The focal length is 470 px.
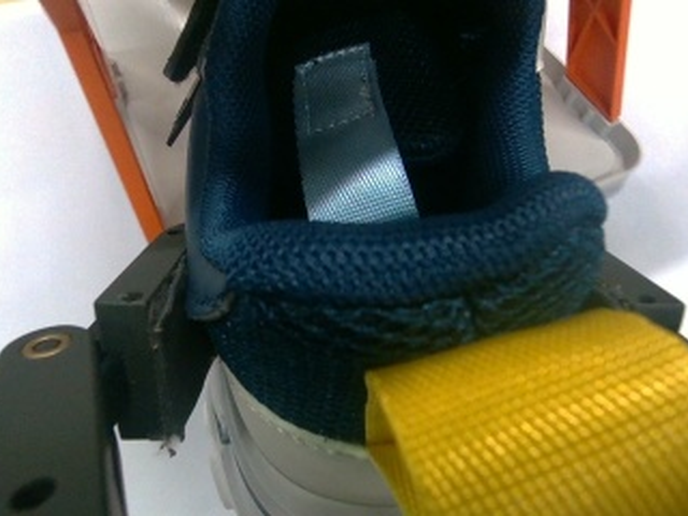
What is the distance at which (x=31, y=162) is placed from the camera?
218 mm

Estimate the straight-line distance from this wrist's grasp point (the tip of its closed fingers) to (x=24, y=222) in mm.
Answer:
176

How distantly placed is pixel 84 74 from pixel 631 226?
0.796 feet

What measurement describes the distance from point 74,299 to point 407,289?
175 millimetres

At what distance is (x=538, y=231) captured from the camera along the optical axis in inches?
2.57

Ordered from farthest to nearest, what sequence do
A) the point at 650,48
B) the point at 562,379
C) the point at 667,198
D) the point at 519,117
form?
the point at 650,48
the point at 667,198
the point at 519,117
the point at 562,379

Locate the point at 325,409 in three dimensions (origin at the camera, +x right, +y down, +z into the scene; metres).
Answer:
(-0.003, 0.024, 0.073)

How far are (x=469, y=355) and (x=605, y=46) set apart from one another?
0.24 meters

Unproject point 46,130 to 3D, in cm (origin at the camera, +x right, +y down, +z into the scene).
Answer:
(-14.7, -6.3, 22.7)

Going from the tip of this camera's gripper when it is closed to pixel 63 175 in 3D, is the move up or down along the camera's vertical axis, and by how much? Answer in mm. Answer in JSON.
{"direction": "up", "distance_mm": 41}

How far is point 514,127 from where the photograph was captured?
0.08 m

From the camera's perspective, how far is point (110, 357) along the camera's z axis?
7.8cm

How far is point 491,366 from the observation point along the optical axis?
61 mm

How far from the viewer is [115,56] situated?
24.5cm

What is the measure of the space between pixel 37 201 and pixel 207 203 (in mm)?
179

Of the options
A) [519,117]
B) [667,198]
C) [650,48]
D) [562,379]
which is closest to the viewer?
[562,379]

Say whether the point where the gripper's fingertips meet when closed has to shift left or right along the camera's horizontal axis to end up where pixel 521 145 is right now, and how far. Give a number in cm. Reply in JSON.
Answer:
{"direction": "right", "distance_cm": 2.2}

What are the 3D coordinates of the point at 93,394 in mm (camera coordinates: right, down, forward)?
(-35, 19, 65)

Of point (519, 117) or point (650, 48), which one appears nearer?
point (519, 117)

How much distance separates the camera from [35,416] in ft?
0.20

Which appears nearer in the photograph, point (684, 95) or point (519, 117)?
point (519, 117)

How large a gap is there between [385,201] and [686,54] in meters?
0.33

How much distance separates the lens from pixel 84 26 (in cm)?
13.9

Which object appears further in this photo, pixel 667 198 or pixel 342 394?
pixel 667 198

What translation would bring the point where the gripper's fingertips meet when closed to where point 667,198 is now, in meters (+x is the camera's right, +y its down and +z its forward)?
(0.159, -0.033, 0.130)

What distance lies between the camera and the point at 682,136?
26.4cm

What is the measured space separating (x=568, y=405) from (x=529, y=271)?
19 millimetres
